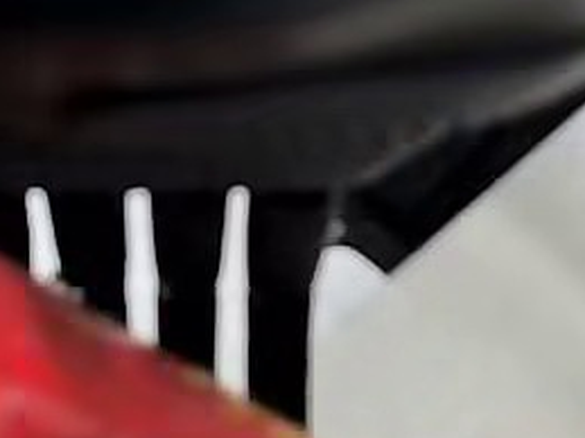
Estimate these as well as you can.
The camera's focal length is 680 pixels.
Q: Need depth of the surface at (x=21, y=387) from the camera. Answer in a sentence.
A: It's 8.0 centimetres away.
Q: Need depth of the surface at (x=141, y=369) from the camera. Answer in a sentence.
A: It's 9.0 centimetres away.
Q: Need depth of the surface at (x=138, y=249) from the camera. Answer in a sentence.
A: It's 26.7 centimetres away.
